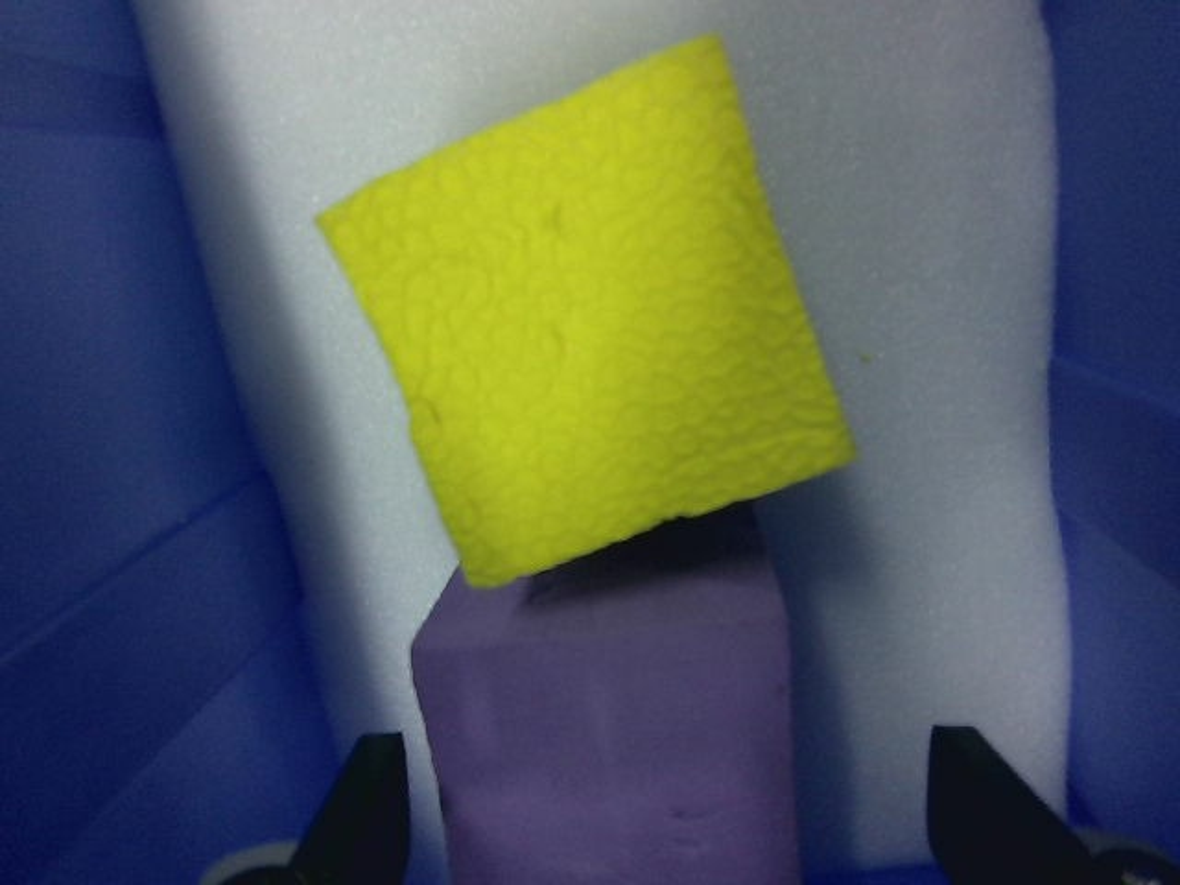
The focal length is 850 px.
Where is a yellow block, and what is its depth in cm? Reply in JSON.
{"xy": [572, 277], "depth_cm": 11.3}
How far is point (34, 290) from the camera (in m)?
0.14
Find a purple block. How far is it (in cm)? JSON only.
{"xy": [603, 699], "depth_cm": 13.0}
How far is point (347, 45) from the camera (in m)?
0.17
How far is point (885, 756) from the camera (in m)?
0.20
